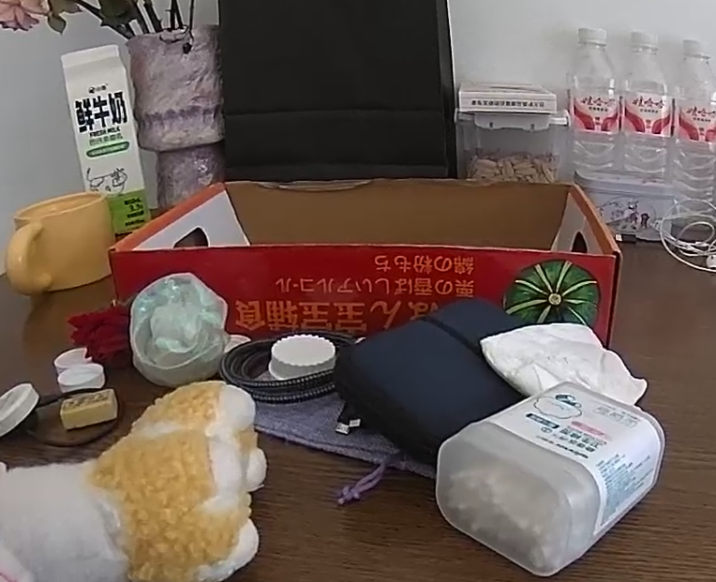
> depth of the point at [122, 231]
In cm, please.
81.3 cm
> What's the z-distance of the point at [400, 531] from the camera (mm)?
277 mm
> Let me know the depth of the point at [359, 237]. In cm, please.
65.6 cm
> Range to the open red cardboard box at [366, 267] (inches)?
16.8 in
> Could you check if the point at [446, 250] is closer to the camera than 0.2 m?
No
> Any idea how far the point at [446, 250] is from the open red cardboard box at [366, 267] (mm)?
50 mm
